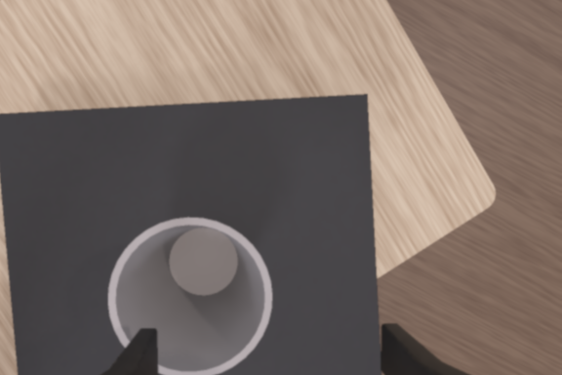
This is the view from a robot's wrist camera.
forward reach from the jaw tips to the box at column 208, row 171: 4 inches
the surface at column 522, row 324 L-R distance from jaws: right: 8 inches
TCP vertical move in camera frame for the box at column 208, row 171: up
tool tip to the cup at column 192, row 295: 4 inches
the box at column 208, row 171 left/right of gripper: left
